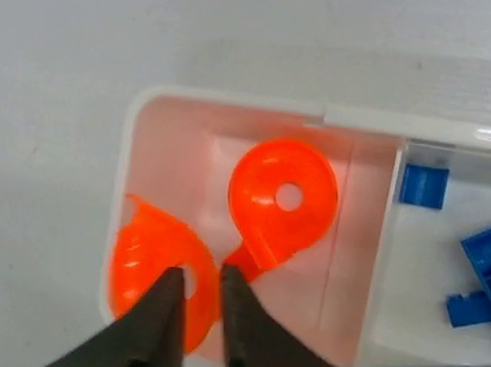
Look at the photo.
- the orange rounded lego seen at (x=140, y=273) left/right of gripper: left
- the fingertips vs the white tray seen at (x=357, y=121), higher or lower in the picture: lower
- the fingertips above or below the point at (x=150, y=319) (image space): above
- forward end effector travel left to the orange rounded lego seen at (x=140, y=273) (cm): 2
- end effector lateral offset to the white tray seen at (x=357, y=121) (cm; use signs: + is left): -5
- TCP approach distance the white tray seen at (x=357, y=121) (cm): 5
